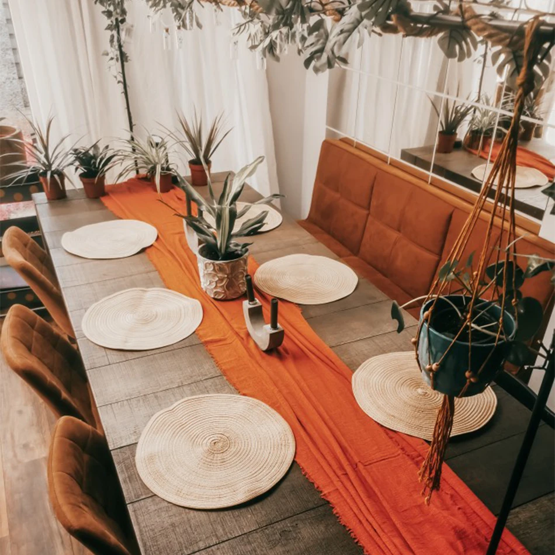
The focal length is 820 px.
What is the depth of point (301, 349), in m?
1.953
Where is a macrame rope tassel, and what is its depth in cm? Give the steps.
Position in the image: (437, 448)
Opposite edges: (426, 502), (451, 395)
Size in the image = √((451 − 426)² + (502 − 395)²) = 110 px
Real size ≈ 19.2 cm
Distance = focal length × real size / size in the image = 820 × 19.2 / 110 = 143.1 cm
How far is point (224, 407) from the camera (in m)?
1.741
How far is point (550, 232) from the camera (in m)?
2.215
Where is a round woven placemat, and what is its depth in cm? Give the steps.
Position in the image: (214, 451)
Opposite edges: (135, 461), (294, 440)
Size in the image = √((294 − 135)² + (461 − 440)²) = 160 px
Real size ≈ 31.9 cm
Distance = focal length × real size / size in the image = 820 × 31.9 / 160 = 163.5 cm
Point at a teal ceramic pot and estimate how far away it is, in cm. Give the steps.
Position in the image: (460, 353)
Opposite edges: (420, 364), (513, 337)
Size in the image = √((513 − 420)² + (364 − 337)²) = 97 px
Real size ≈ 15.6 cm
Distance = focal length × real size / size in the image = 820 × 15.6 / 97 = 131.9 cm
